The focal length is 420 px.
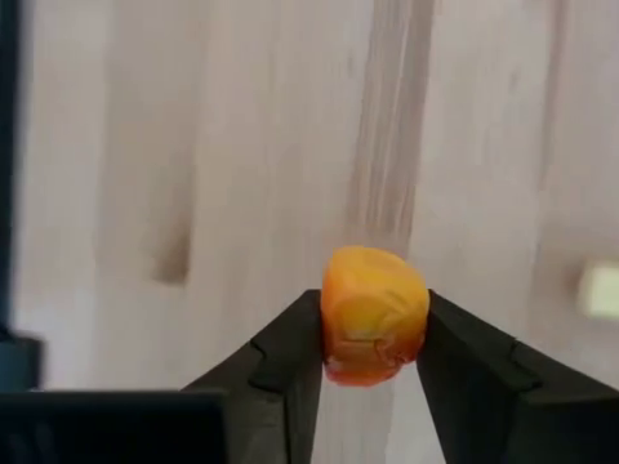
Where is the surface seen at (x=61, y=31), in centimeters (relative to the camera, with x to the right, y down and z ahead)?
(-10.6, -8.6, 18.2)

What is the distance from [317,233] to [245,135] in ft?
0.160

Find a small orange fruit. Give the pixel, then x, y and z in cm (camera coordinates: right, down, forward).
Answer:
(375, 316), at (1.4, 1.8, 8.7)

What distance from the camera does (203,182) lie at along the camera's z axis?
0.173 metres

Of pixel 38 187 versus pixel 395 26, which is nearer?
pixel 395 26

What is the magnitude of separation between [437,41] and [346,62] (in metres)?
0.034

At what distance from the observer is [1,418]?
0.036 meters

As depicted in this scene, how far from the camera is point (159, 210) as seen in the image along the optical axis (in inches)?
6.98

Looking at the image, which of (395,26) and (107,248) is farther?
(107,248)

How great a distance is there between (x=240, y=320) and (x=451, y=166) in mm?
103

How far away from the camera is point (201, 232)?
17.4 centimetres

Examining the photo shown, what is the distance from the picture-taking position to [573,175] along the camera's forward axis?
0.143 meters

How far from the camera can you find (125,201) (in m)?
0.180

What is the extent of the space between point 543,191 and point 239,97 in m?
0.120

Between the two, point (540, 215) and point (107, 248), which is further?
point (107, 248)

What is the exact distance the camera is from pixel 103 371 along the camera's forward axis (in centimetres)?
18.7

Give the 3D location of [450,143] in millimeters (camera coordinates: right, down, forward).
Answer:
(52, -33, 152)

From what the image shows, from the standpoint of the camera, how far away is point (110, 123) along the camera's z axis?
18.0 cm
